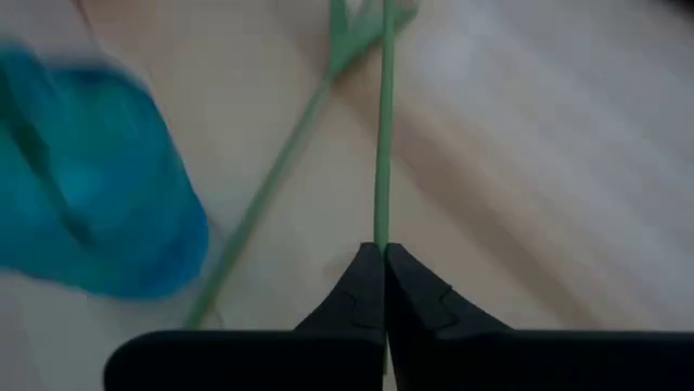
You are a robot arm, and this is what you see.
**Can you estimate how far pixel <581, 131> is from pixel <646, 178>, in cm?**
4.1 centimeters

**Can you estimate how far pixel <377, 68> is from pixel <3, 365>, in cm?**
23.3 centimeters

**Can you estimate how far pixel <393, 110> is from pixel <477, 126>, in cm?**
5.0 centimeters

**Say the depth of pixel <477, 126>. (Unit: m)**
0.205 meters

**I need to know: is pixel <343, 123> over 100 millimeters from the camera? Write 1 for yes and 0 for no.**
1

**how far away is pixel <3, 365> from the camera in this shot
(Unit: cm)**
14.0 centimeters

